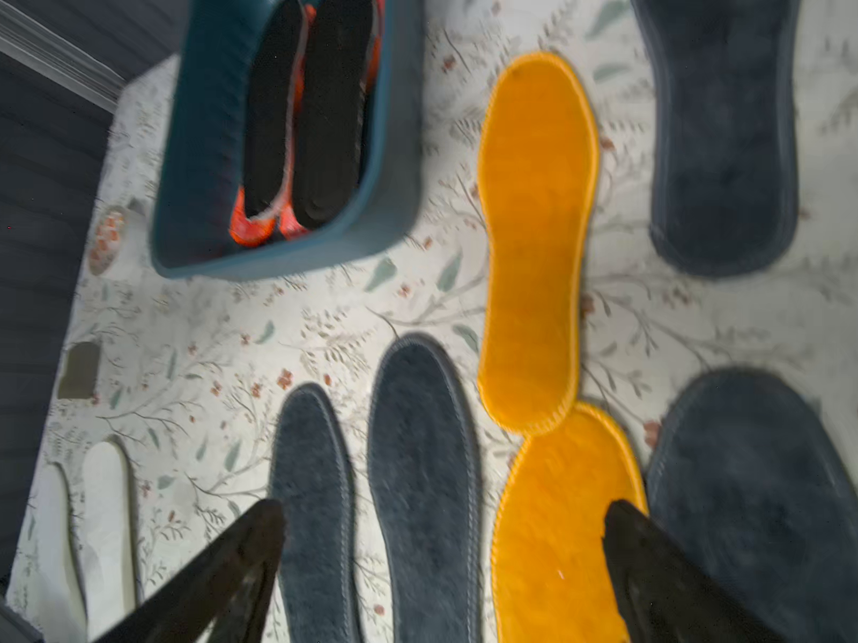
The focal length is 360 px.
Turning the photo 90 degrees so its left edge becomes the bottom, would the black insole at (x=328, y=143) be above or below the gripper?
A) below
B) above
A) below

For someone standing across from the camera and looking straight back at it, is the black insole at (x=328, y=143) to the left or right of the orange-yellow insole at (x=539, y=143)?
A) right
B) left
A) right

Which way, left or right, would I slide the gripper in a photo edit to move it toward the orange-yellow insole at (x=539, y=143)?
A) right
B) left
A) right

